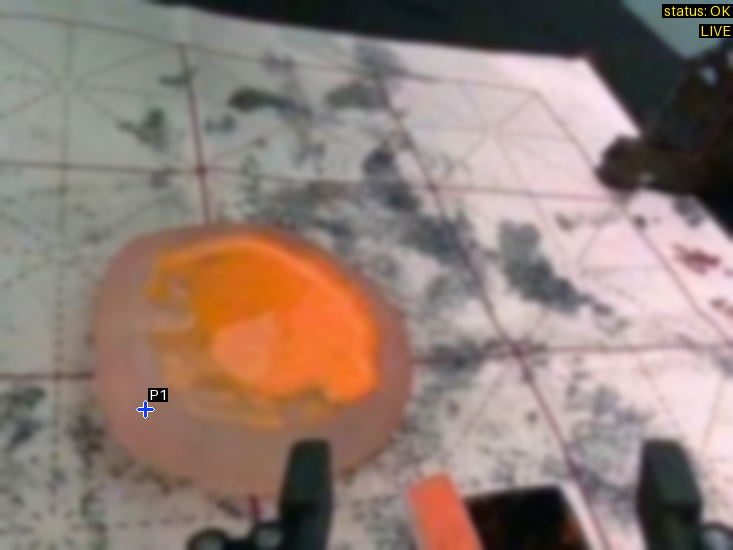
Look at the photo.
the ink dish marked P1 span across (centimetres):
9.1
